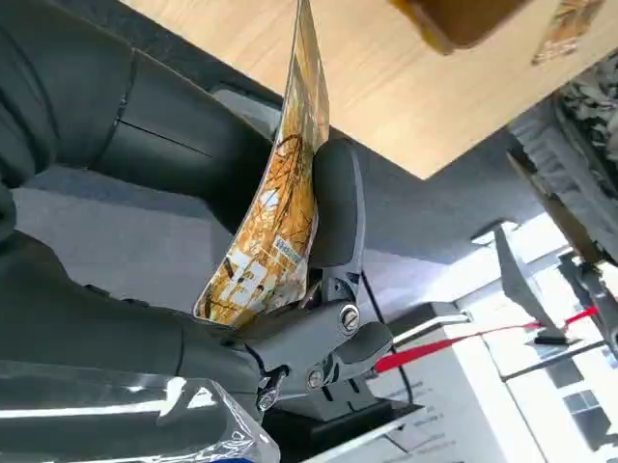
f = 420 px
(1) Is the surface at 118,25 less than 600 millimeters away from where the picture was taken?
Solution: no
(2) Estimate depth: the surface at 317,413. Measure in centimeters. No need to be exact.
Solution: about 91 centimeters
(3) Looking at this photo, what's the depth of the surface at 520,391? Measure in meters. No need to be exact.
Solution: about 5.05 meters
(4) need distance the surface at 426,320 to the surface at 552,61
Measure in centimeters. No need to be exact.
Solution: about 522 centimeters
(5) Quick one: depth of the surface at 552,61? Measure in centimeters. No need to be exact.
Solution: about 44 centimeters
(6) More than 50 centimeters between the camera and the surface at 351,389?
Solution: yes
